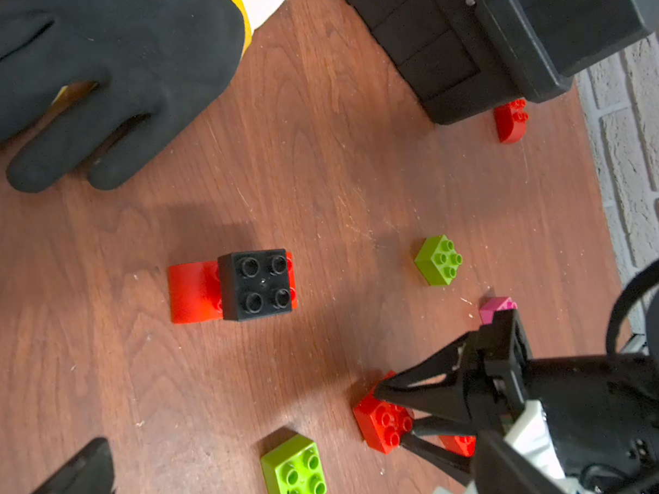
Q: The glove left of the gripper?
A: Yes
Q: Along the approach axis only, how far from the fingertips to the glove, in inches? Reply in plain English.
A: 7.2 inches or so.
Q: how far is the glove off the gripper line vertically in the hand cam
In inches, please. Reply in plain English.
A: About 3.9 inches up.
